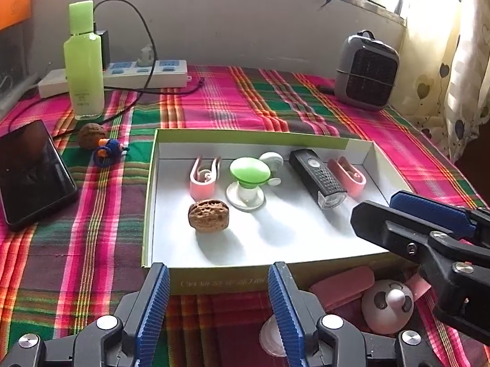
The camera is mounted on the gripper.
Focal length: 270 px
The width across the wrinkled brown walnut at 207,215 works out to 2.9 cm.
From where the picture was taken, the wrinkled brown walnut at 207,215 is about 19.0 cm away.
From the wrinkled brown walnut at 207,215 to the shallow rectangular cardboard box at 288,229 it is 7.2 cm.
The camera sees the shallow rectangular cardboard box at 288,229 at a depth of 21.8 cm.
